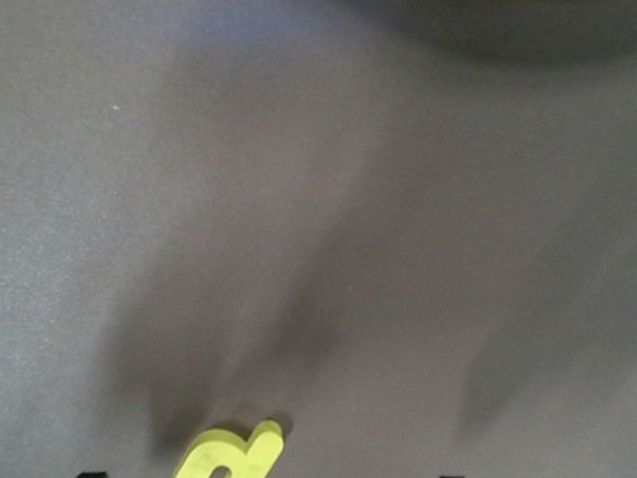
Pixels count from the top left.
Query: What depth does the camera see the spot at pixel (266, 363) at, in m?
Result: 0.166
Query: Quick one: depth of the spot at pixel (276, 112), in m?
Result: 0.155
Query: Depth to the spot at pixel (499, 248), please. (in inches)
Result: 6.6
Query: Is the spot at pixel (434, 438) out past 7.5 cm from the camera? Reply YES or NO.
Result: YES
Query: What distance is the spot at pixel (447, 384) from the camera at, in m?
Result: 0.173
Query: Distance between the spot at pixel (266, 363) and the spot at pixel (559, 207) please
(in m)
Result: 0.097
